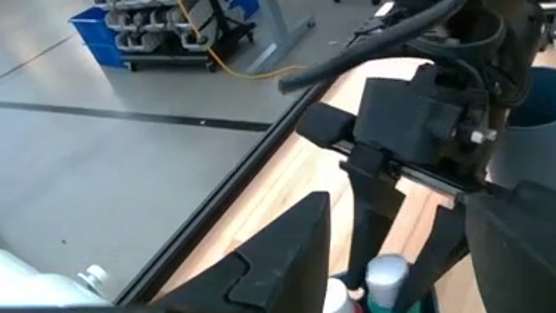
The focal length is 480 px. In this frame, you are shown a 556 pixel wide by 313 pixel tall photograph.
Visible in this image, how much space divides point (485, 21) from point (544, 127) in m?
0.122

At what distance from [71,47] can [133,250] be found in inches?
136.03

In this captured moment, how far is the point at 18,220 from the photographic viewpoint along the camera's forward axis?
8.795 feet

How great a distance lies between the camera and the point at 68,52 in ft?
16.060

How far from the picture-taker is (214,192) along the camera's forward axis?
1.954ft

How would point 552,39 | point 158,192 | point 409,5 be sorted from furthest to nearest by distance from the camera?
1. point 158,192
2. point 552,39
3. point 409,5

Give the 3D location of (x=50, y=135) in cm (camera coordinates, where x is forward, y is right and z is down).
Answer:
(342.5, -147.5, -14.9)

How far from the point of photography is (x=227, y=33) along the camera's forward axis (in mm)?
3456

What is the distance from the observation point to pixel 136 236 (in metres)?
2.204

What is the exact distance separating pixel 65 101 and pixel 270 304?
412.8 cm

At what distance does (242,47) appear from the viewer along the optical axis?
3.579m

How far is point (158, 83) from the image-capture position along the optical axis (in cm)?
355.3

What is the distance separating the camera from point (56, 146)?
3247mm

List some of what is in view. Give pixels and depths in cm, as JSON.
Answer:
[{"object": "dark cup", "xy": [539, 130], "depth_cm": 31.5}]

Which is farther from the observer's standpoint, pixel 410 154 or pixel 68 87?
pixel 68 87

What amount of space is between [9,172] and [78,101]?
795 millimetres

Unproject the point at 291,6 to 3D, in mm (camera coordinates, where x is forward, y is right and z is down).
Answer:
(4000, 118, -1261)

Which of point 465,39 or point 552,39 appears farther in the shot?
point 552,39
